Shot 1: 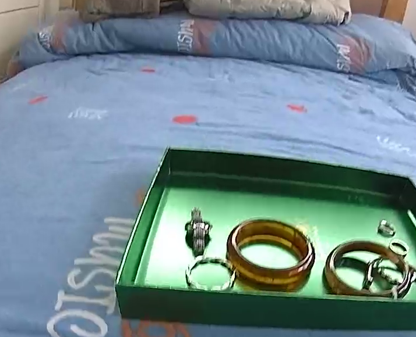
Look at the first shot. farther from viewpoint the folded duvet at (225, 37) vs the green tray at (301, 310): The folded duvet
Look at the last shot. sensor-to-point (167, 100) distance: 71.2 cm
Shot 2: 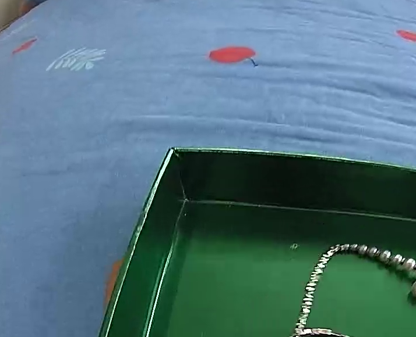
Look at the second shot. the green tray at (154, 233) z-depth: 14.6 cm
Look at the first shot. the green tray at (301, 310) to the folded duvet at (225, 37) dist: 110.9 cm
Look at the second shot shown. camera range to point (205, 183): 17.5 cm
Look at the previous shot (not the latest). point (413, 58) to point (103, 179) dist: 123.5 cm
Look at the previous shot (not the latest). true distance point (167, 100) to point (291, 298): 55.8 cm
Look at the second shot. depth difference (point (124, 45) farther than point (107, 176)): 18.8 cm
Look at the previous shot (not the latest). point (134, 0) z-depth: 116.6 cm
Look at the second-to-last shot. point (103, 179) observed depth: 42.0 cm
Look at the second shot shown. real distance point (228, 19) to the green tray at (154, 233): 37.1 cm
